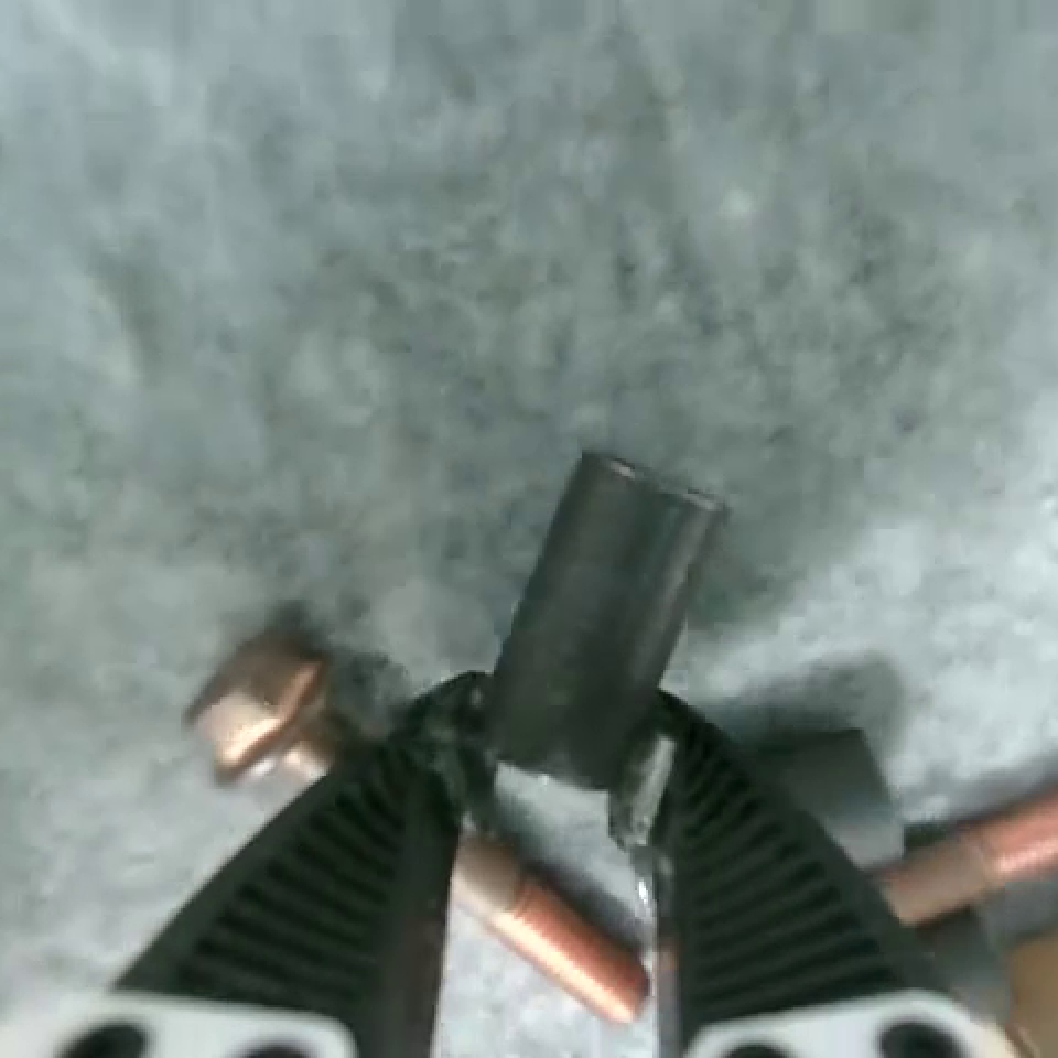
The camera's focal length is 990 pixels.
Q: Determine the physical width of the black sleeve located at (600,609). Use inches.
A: 0.7 in
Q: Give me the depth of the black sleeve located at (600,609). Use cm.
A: 10.7 cm
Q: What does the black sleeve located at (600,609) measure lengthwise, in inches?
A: 1.4 in
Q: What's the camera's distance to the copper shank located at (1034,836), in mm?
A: 138 mm
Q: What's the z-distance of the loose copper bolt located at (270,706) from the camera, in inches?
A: 4.5 in
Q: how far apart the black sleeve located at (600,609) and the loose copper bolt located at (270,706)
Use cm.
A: 4.0 cm
